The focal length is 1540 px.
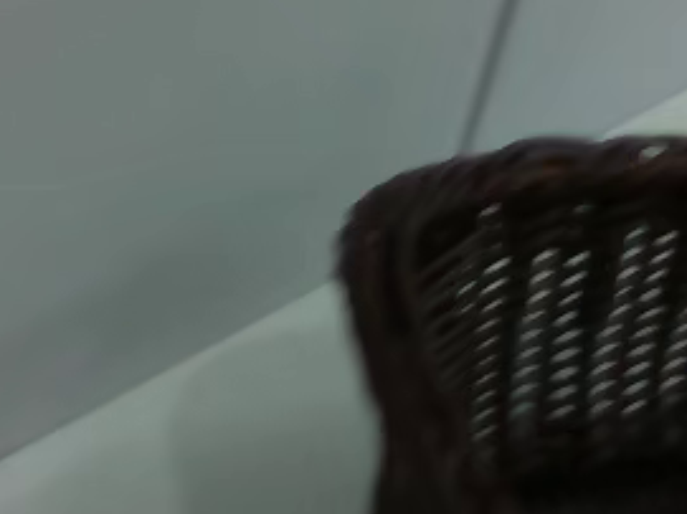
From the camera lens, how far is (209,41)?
36.8 centimetres

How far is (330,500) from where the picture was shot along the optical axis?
48.4 centimetres

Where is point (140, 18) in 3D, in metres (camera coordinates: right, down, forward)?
(-0.045, -0.053, 0.342)

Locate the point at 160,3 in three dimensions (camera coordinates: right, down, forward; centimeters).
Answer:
(-4.1, -5.7, 34.2)

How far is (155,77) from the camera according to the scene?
363 millimetres

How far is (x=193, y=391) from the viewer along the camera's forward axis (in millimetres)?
502

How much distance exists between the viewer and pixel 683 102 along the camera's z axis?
0.633 metres

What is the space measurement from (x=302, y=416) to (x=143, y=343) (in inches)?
2.58

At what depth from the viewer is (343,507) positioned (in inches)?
19.05

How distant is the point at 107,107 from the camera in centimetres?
35.9

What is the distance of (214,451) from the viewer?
489 mm

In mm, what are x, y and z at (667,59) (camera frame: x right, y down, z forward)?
(121, -74, 594)

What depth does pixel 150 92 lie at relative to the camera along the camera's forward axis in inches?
14.46

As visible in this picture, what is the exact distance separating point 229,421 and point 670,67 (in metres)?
0.228
